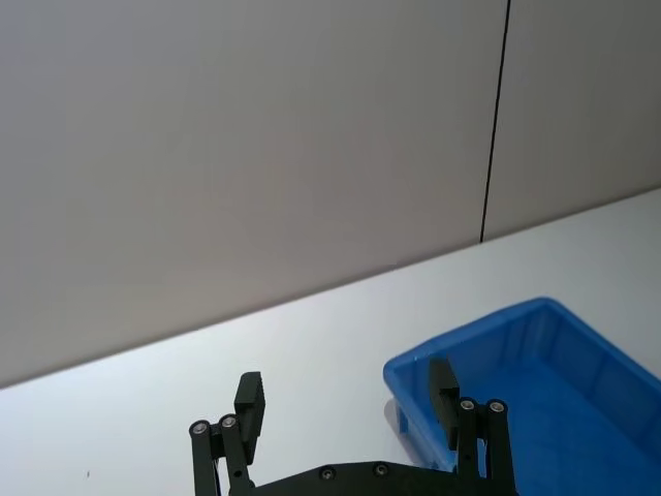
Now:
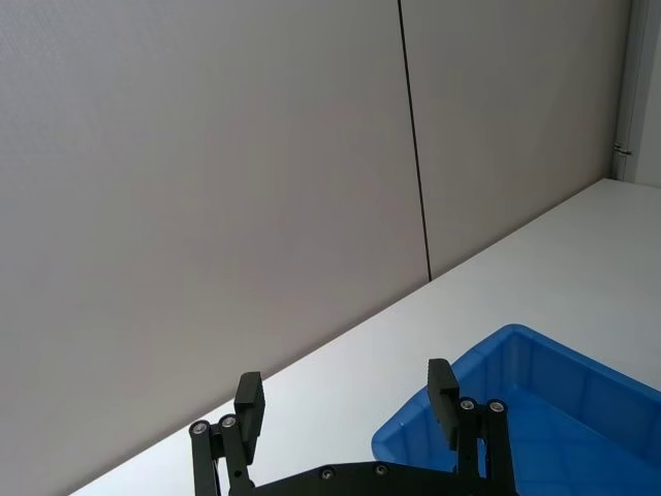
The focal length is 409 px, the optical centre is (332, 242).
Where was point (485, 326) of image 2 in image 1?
[523, 296]
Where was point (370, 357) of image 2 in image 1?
[404, 299]
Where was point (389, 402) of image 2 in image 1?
[412, 342]
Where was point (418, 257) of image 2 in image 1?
[473, 218]
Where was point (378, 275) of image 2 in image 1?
[429, 226]
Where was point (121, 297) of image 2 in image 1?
[194, 198]
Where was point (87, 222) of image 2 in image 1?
[175, 127]
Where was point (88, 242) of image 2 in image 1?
[174, 145]
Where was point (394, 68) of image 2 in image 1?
[490, 18]
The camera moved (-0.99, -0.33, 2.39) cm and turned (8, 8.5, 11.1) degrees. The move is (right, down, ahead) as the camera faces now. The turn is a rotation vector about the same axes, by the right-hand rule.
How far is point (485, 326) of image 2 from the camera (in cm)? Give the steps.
Match in image 1: (523, 296)
Lens distortion: small
Corrected for the turn = (523, 296) rotated by (-8, -8.5, -11.1) degrees = (469, 319)
Parallax in x = 469 - 485 = -16 px
Pixels from centre = 469 - 332 = 137 px
Depth = (focal length * move right - pixels from centre * move ahead) / parallax = (409 * (-0.99) - 137 * 2.39) / (-16) = (-404.91 - 327.43) / (-16) = -732.34 / (-16) = 45.8 cm
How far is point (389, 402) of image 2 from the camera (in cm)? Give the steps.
Match in image 1: (412, 342)
Lens distortion: small
Corrected for the turn = (412, 342) rotated by (-8, -8.5, -11.1) degrees = (376, 390)
Parallax in x = 376 - 389 = -13 px
Pixels from centre = 376 - 332 = 44 px
Depth = (focal length * move right - pixels from centre * move ahead) / parallax = (409 * (-0.99) - 44 * 2.39) / (-13) = (-404.91 - 105.16) / (-13) = -510.07 / (-13) = 39.2 cm
